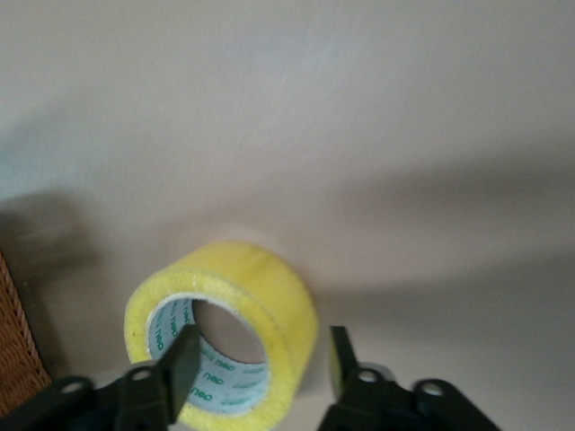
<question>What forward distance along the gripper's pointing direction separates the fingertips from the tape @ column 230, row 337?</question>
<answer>3 in.</answer>
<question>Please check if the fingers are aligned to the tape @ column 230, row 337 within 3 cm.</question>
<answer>No.</answer>
